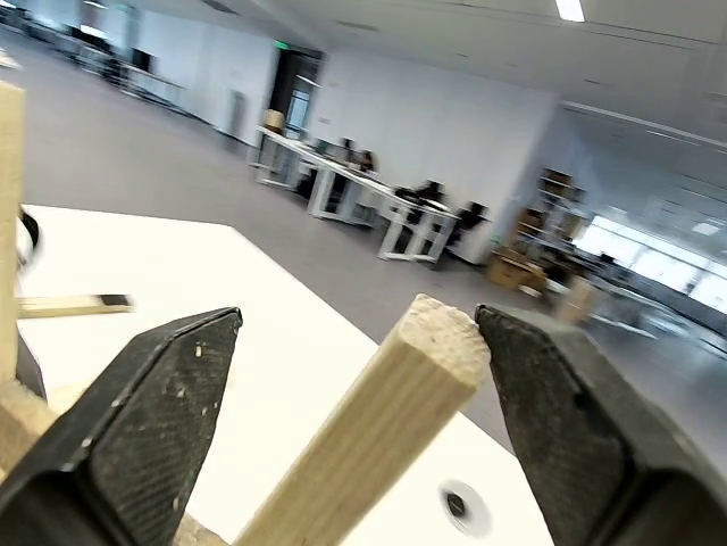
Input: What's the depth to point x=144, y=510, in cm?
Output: 6.1 cm.
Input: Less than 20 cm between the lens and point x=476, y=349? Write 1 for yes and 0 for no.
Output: 1
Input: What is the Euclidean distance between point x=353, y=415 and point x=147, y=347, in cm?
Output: 5.1 cm.
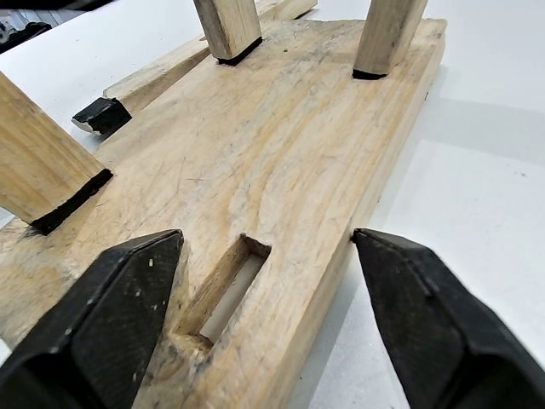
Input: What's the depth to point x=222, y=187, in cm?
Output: 11.3 cm.
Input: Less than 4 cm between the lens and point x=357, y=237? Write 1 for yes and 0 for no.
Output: 0
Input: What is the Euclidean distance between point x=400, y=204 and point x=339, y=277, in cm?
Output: 6.2 cm.
